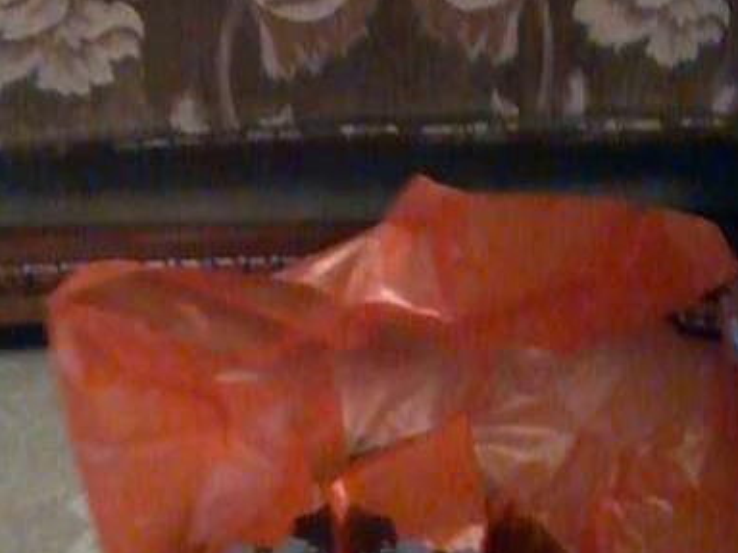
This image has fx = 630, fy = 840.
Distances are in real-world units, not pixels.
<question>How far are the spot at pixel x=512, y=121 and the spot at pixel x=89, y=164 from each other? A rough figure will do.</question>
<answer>roughly 45 centimeters</answer>
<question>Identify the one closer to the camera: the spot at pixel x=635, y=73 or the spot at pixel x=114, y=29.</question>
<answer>the spot at pixel x=114, y=29</answer>
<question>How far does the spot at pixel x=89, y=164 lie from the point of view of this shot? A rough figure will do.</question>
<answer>roughly 66 centimeters</answer>
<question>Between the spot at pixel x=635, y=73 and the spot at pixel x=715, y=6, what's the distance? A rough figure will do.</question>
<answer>roughly 10 centimeters</answer>
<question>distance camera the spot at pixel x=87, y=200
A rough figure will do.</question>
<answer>roughly 67 centimeters</answer>
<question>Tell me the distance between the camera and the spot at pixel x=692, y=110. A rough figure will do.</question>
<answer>roughly 72 centimeters</answer>
